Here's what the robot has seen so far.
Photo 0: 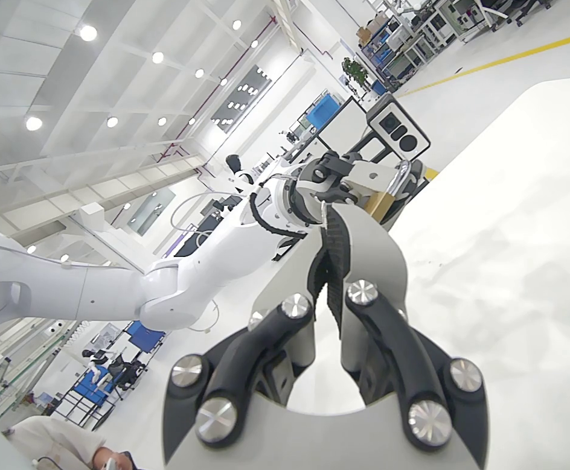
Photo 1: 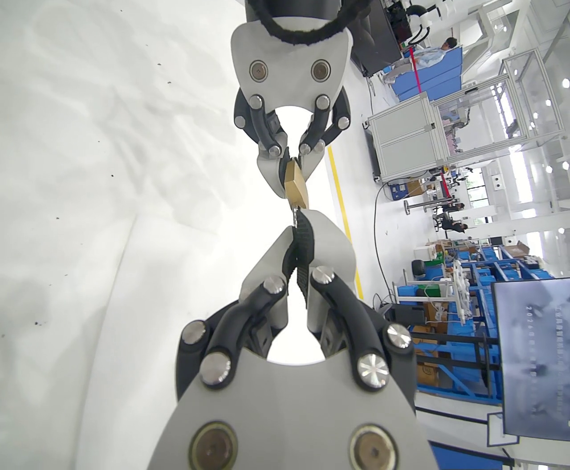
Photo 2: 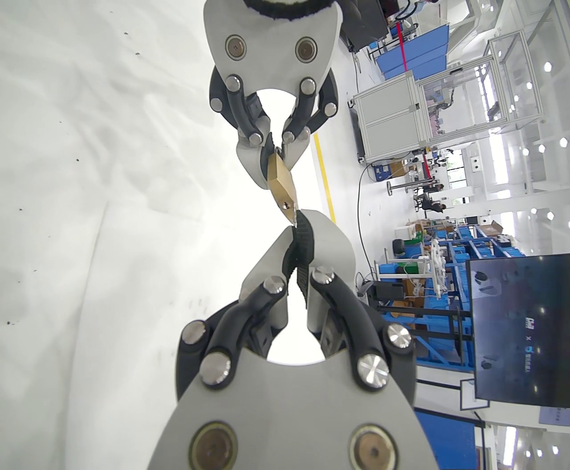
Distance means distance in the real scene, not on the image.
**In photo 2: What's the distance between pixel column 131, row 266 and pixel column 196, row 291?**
About 0.07 m.

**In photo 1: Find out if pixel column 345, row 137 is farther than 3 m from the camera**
No.

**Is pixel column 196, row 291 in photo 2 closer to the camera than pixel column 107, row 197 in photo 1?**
No.

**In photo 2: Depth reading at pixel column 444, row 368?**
About 2.28 m.

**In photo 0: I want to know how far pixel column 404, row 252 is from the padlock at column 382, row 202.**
About 0.27 m.

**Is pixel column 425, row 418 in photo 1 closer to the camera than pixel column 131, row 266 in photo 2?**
No.

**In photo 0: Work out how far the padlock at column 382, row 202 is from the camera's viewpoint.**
About 0.23 m.

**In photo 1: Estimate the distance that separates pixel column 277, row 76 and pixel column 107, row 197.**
About 0.18 m.

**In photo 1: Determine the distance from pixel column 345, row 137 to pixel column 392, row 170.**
About 0.90 m.

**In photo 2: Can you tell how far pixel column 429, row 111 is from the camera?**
About 2.61 m.

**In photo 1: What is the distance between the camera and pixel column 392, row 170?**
About 2.85 m.

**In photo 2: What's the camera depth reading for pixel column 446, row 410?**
About 2.38 m.

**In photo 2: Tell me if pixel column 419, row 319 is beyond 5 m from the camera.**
No.

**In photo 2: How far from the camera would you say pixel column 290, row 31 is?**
About 0.11 m.

